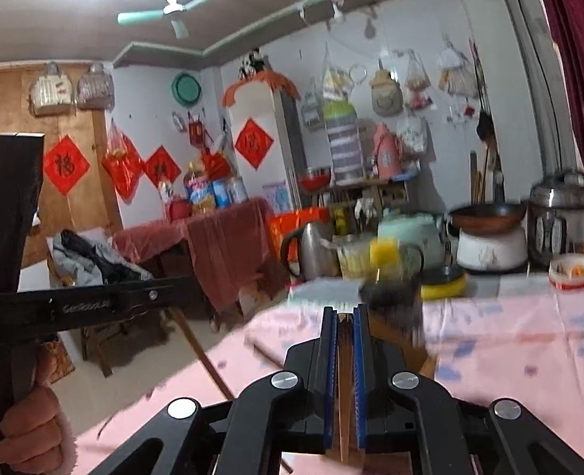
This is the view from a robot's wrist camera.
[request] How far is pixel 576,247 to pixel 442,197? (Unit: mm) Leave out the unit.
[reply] 1777
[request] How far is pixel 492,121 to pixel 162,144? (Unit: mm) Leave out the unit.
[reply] 2768
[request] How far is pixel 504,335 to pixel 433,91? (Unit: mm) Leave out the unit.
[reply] 2205
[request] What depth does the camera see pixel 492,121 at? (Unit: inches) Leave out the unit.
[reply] 75.4
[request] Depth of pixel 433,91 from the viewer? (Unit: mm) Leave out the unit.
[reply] 2146
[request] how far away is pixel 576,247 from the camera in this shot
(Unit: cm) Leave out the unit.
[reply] 64.4
